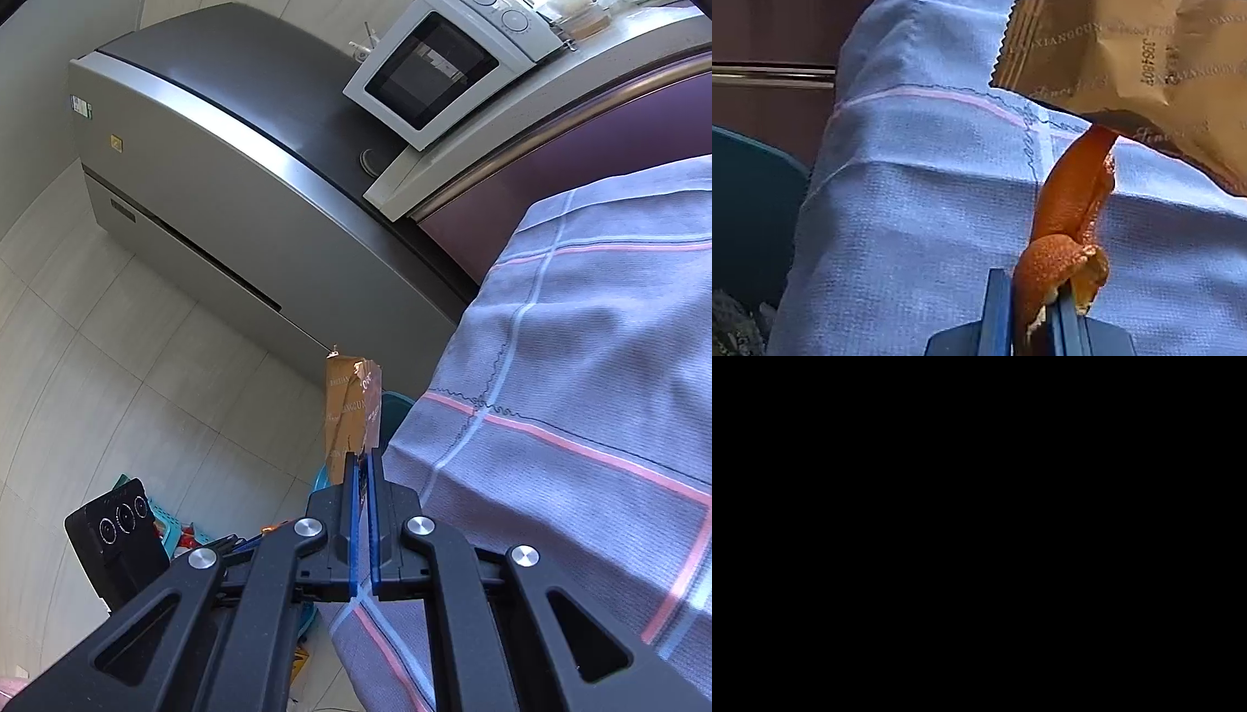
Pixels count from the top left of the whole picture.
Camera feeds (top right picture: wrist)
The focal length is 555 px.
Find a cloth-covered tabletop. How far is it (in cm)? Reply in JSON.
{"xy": [1199, 280], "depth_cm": 21.4}
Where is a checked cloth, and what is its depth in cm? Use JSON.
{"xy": [1243, 298], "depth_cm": 21.4}
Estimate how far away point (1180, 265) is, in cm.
21.8
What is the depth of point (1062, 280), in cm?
11.3
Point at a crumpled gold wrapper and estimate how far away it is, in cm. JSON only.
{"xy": [1163, 64], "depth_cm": 19.7}
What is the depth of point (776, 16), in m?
0.638
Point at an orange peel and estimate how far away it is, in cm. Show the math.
Location: (1064, 226)
Endpoints: (1025, 248), (1108, 275)
Size in pixels = sqrt((1108 - 1025)**2 + (275 - 248)**2) = 87 px
Physical size ~ 2.0 cm
Distance = focal length * physical size / size in pixels = 555 * 2.0 / 87 = 12.8 cm
